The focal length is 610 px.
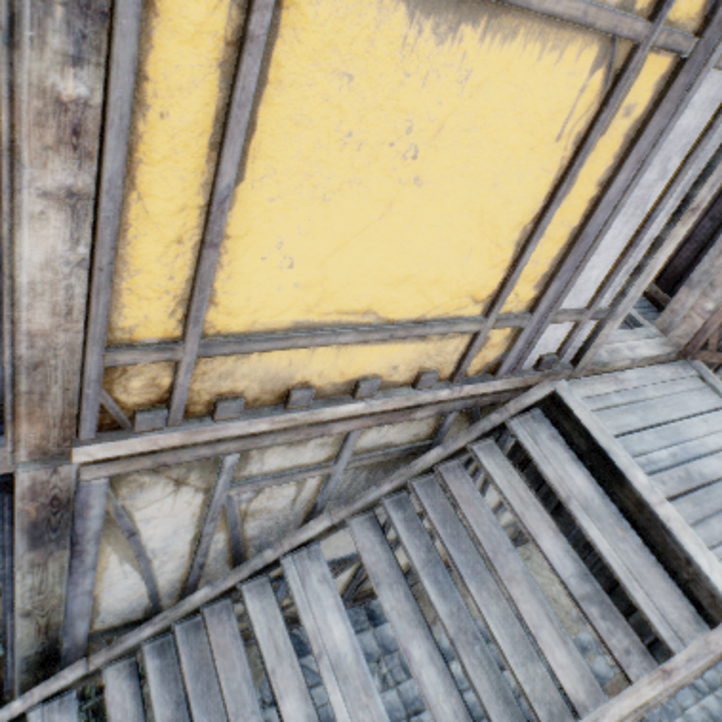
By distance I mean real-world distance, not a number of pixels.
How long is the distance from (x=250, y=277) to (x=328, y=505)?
2.30 m

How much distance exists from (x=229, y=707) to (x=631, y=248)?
12.2ft

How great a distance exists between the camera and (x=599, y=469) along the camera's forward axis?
410 centimetres

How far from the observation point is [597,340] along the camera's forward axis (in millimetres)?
4371

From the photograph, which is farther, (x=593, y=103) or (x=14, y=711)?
(x=14, y=711)

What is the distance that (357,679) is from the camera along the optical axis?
390 cm

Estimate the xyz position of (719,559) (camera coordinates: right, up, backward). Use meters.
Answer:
(2.13, -1.14, -3.72)

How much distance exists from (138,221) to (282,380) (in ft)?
4.19

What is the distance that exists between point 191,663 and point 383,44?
3.86m

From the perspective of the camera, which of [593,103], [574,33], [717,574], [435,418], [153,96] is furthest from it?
[435,418]

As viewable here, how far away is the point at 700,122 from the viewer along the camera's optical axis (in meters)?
3.15

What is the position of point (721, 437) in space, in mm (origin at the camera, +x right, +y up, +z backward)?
(2726, -543, -4605)

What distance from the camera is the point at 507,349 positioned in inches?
159

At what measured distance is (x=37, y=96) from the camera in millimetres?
1768

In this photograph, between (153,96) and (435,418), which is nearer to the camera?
(153,96)

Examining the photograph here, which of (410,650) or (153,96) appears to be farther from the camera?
(410,650)

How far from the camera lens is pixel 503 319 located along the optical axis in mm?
3700

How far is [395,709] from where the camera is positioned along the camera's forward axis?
18.6 ft

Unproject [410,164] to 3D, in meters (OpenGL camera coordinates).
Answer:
(0.22, 0.86, -2.54)

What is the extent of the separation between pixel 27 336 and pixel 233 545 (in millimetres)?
2336

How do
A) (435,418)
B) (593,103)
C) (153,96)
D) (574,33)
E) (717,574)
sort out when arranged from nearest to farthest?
(153,96)
(574,33)
(593,103)
(717,574)
(435,418)

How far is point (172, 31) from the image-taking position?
1770mm

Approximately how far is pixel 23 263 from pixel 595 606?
3431 millimetres
